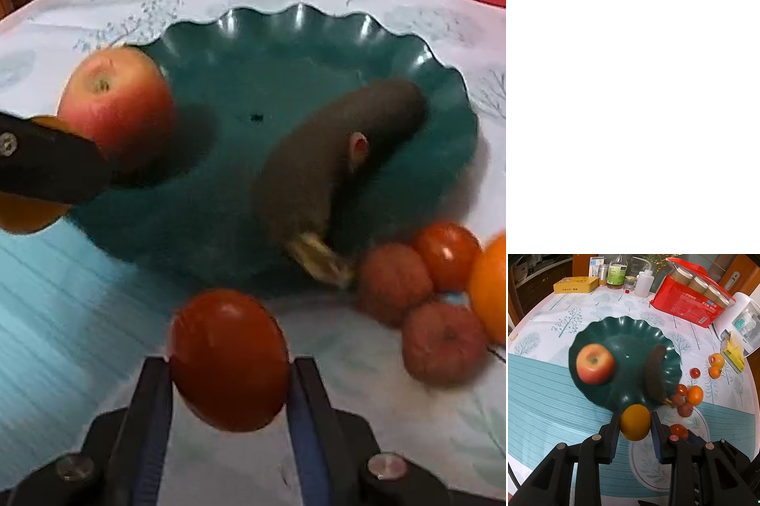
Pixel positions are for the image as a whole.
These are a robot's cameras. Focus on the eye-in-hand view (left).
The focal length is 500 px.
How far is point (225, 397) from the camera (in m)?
0.112
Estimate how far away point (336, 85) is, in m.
0.302
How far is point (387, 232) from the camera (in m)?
0.191
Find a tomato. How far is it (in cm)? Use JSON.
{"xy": [228, 359], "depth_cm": 11.3}
